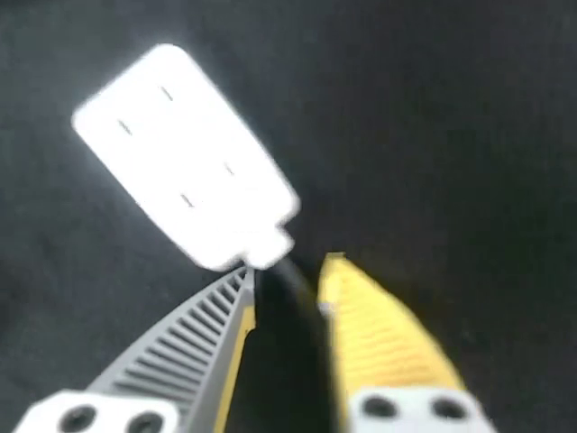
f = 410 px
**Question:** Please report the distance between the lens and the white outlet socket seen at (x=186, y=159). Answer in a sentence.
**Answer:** The distance from the camera to the white outlet socket seen at (x=186, y=159) is 8.5cm.

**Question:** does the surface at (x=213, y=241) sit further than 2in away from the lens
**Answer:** yes

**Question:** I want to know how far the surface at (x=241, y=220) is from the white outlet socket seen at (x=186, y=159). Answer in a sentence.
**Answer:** The direct distance between the surface at (x=241, y=220) and the white outlet socket seen at (x=186, y=159) works out to 1.7cm.

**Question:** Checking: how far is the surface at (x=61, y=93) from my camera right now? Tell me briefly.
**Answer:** The surface at (x=61, y=93) appears at a camera distance of 8.9cm.

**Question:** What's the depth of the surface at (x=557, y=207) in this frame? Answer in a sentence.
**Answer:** The range from the camera to the surface at (x=557, y=207) is 10.2cm.

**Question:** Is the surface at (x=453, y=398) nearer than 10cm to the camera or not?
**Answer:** yes

